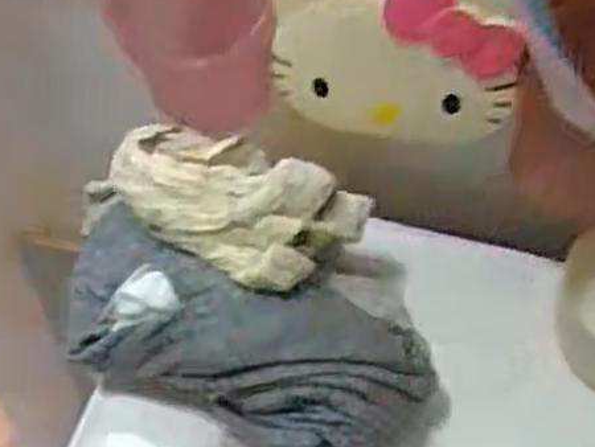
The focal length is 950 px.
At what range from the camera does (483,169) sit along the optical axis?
0.551 m

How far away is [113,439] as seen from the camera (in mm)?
603

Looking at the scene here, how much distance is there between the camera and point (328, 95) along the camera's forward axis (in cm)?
53.7

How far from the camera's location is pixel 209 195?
0.497 metres

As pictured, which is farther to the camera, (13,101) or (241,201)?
(13,101)

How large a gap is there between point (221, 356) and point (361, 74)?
16.6 centimetres

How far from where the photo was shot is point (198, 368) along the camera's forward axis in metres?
0.496

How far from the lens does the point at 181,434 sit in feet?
2.067

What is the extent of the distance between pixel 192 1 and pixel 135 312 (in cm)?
16.4

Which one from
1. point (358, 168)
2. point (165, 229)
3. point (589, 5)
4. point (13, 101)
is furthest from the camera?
point (13, 101)

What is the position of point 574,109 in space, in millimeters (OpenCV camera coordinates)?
(142, -58, 514)

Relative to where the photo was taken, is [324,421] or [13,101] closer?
[324,421]

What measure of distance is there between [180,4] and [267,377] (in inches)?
7.82

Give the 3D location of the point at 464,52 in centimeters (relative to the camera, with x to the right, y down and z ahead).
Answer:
(8.2, -8.3, 49.4)

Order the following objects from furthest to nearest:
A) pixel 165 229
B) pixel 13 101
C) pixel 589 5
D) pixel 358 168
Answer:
pixel 13 101 → pixel 358 168 → pixel 165 229 → pixel 589 5

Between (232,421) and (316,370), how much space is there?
5.4 centimetres

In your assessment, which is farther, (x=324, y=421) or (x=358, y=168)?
(x=358, y=168)

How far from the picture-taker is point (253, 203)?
0.496m

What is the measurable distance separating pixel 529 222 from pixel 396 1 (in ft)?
0.565

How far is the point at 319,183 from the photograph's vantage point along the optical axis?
0.515m

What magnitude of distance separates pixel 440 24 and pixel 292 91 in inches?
3.85

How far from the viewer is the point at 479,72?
1.639ft

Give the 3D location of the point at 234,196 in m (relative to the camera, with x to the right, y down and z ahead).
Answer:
(-0.033, -0.013, 0.497)
